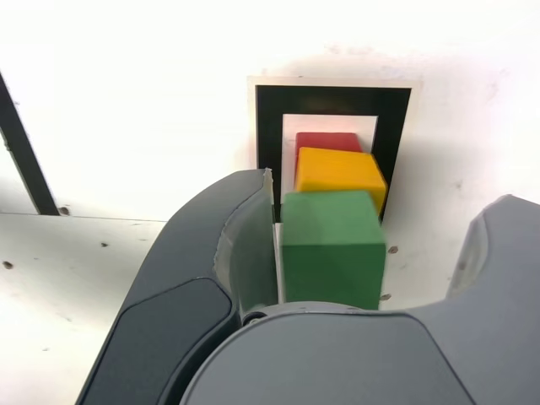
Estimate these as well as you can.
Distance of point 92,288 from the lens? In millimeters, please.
324 mm.
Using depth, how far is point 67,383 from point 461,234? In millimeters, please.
493 mm.
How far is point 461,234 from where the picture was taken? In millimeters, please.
257 mm.
